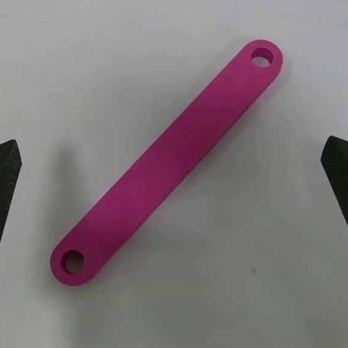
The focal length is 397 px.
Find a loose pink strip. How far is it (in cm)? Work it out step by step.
Pixel: (167, 161)
Edge pixels: (58, 280), (275, 45)
Apparent span = √((275 − 58)² + (280 − 45)²) = 320 px
Physical span ≈ 12.6 cm
Depth = focal length × physical span ÷ apparent span = 397 × 12.6 ÷ 320 = 15.6 cm
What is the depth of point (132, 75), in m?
0.172
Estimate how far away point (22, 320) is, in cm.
14.9
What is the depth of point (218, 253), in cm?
15.0
